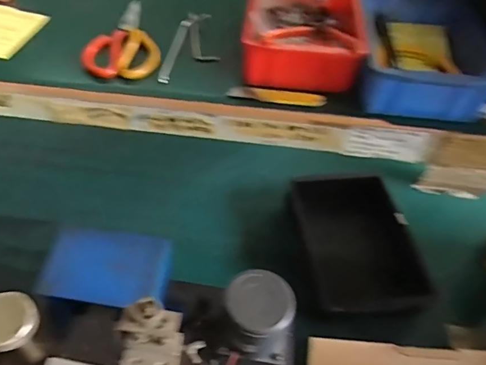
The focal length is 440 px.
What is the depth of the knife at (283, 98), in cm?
49.3
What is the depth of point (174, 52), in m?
0.555
